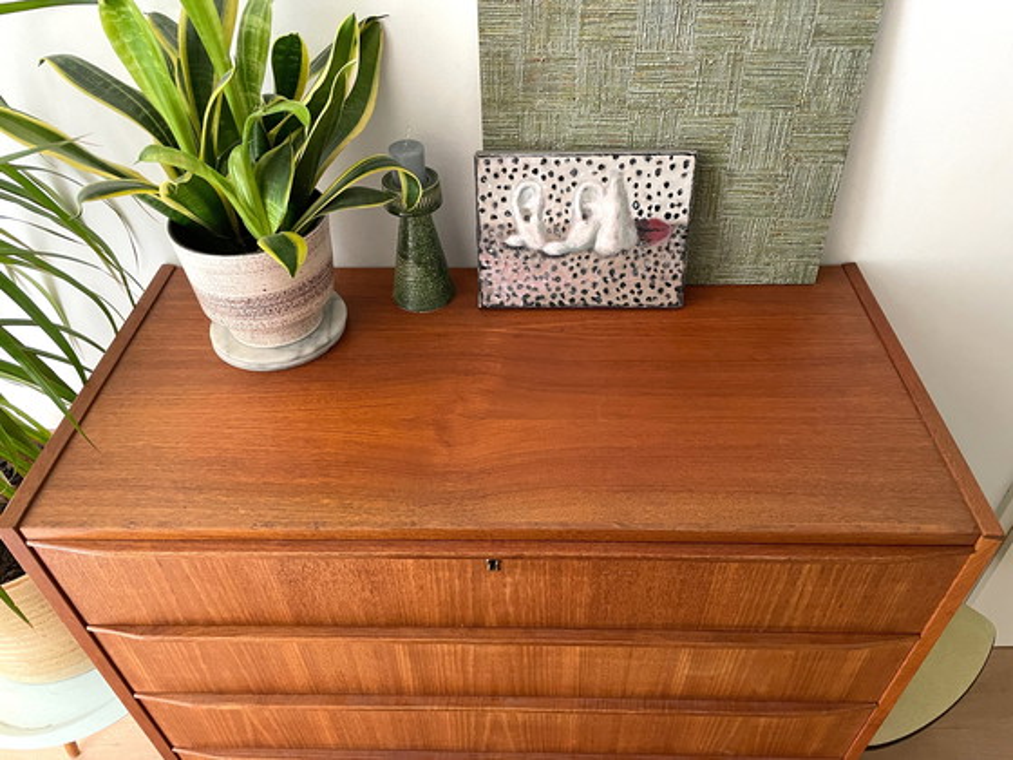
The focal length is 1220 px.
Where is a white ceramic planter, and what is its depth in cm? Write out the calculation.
Position in the image: (268, 304)
Endpoints: (190, 285), (344, 319)
Size in pixels = √((344 − 190)² + (319 − 285)²) = 158 px
Actual size ≈ 15.8 cm
Depth = focal length × actual size ÷ size in pixels = 1220 × 15.8 ÷ 158 = 122.0 cm
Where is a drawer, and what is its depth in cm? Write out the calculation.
Position in the image: (511, 585)
Endpoints: (62, 585), (945, 585)
Size in pixels = 945 − 62 = 883 px
Actual size ≈ 83.8 cm
Depth = focal length × actual size ÷ size in pixels = 1220 × 83.8 ÷ 883 = 115.8 cm
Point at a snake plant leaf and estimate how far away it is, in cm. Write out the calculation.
Position in the image: (342, 113)
Endpoints: (299, 201), (382, 28)
Size in pixels = √((382 − 299)² + (201 − 28)²) = 192 px
Actual size ≈ 19.3 cm
Depth = focal length × actual size ÷ size in pixels = 1220 × 19.3 ÷ 192 = 122.6 cm
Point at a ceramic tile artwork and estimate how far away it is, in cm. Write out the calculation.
Position in the image: (583, 228)
Endpoints: (478, 234), (688, 223)
Size in pixels = √((688 − 478)² + (234 − 223)²) = 210 px
Actual size ≈ 22.0 cm
Depth = focal length × actual size ÷ size in pixels = 1220 × 22.0 ÷ 210 = 127.8 cm
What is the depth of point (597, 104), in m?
1.25
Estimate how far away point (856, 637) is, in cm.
119.4
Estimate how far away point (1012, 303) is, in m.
1.39
